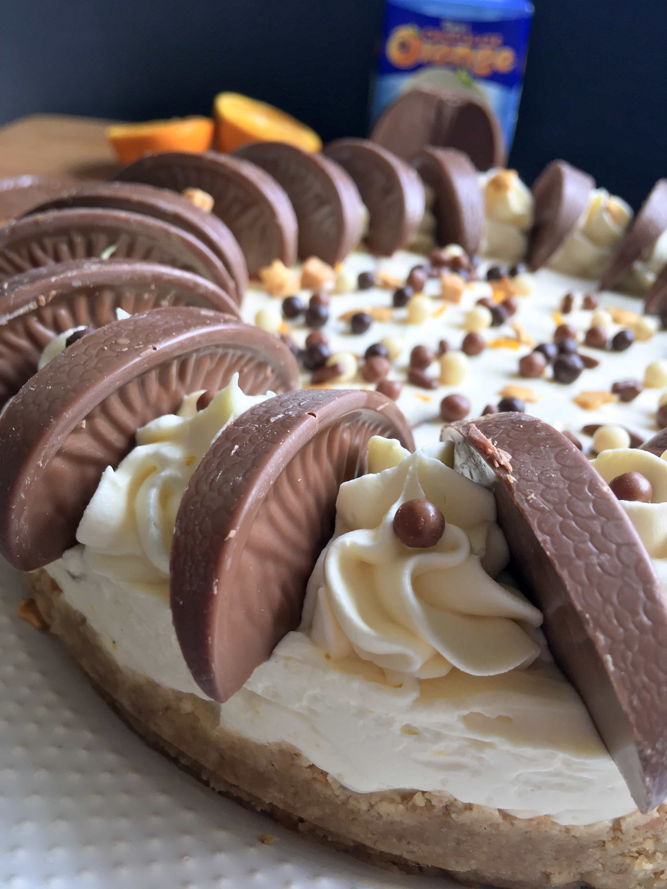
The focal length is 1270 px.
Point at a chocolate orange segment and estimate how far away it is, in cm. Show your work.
Pixel: (264, 525)
Edges: (192, 672), (339, 389)
Span in the image = √((339 - 192)² + (672 - 389)²) = 319 px
Actual span ≈ 4.7 cm
Distance = focal length · actual span / span in the image = 1270 · 4.7 / 319 = 18.7 cm
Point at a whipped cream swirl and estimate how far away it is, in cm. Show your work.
Pixel: (419, 582)
Edges: (356, 479), (481, 675)
Span in the image = √((481 - 356)² + (675 - 479)²) = 232 px
Actual span ≈ 3.5 cm
Distance = focal length · actual span / span in the image = 1270 · 3.5 / 232 = 19.2 cm
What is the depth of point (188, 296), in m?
0.24
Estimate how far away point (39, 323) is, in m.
0.23
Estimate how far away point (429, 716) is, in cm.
18.6
